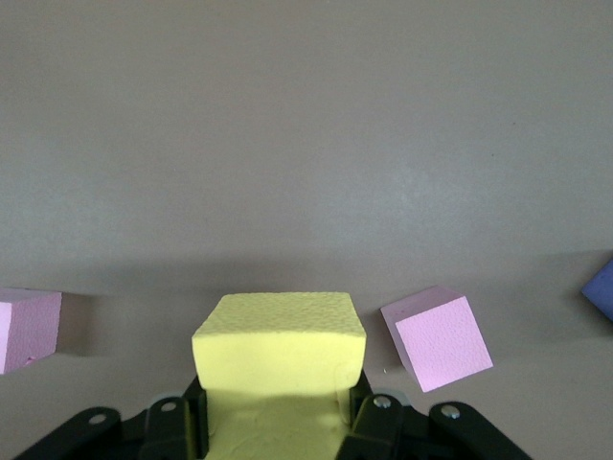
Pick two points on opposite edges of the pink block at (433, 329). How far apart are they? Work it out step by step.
True span ~ 8.0 cm
Opposite edges: (419, 292), (454, 380)
Apparent span = sqrt((454 - 419)**2 + (380 - 292)**2) = 95 px
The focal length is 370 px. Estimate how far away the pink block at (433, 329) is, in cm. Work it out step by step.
Distance from the camera = focal length * true span / apparent span = 370 * 8.0 / 95 = 31.2 cm
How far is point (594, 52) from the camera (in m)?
0.352
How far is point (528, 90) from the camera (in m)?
0.353
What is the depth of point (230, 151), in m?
0.359
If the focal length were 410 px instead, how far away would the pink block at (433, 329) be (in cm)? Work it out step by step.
Distance from the camera = focal length * true span / apparent span = 410 * 8.0 / 95 = 34.5 cm
